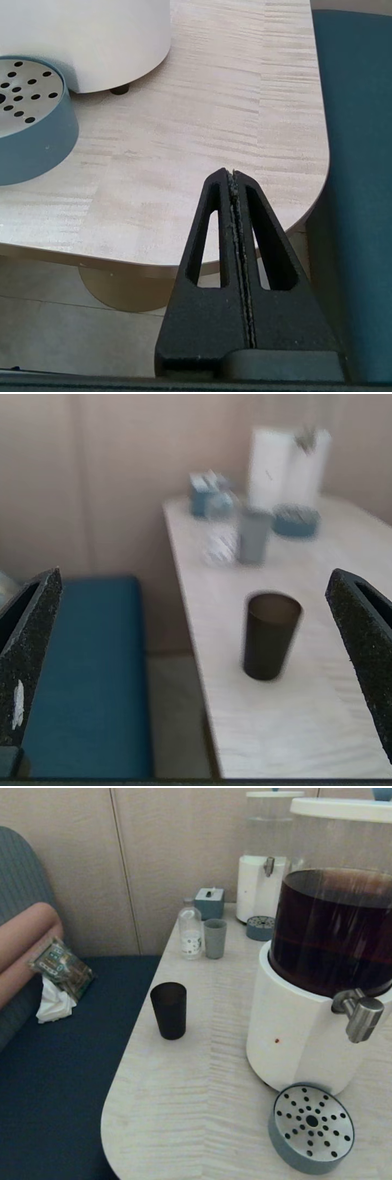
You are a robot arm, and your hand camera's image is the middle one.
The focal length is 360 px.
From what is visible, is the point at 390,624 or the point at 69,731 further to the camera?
the point at 69,731

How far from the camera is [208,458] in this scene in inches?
47.13

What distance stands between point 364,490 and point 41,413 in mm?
1107

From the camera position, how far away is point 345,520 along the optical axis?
3.594 ft

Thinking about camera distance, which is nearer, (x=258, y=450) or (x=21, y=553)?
(x=258, y=450)

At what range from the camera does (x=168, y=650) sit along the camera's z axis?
1.580 metres

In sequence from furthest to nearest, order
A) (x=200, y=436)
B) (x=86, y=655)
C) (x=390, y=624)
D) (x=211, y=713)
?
(x=200, y=436)
(x=86, y=655)
(x=211, y=713)
(x=390, y=624)

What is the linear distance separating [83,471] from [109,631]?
0.523m

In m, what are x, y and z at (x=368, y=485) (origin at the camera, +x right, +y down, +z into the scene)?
(0.606, -0.371, 1.324)

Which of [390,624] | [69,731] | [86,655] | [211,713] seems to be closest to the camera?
[390,624]

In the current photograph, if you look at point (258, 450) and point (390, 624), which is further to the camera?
point (258, 450)

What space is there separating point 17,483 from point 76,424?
0.267 meters

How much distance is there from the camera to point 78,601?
113.4 centimetres

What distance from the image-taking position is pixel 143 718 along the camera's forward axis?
78.5 cm

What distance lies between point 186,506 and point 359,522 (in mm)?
512

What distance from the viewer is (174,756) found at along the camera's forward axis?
1158 mm

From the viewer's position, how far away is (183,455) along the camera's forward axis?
117.3 centimetres

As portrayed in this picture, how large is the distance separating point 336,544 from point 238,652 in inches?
20.50

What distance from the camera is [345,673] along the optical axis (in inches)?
21.68

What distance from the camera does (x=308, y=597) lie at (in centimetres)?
72.4

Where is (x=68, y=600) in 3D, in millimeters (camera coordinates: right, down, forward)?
(-423, 34, 1144)

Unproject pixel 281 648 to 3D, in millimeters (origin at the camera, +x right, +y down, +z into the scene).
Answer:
(112, 77, 486)

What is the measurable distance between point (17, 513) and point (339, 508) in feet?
3.425
